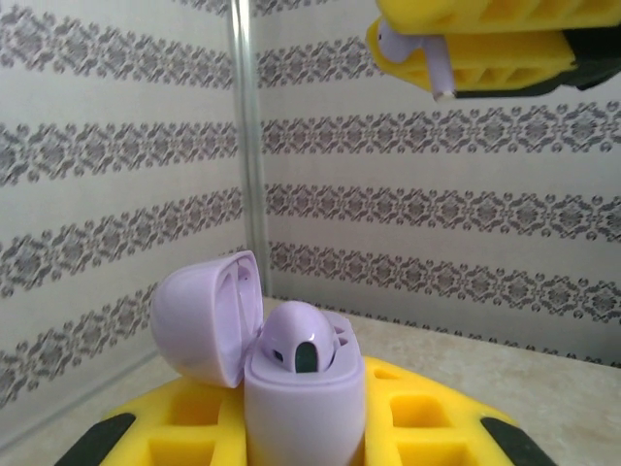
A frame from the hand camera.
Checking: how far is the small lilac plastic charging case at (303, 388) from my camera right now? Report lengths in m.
0.056 m
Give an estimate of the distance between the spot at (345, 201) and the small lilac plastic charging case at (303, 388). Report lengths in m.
0.721 m
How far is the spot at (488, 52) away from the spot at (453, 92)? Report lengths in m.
0.022 m
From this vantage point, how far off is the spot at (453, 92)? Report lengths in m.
0.106 m
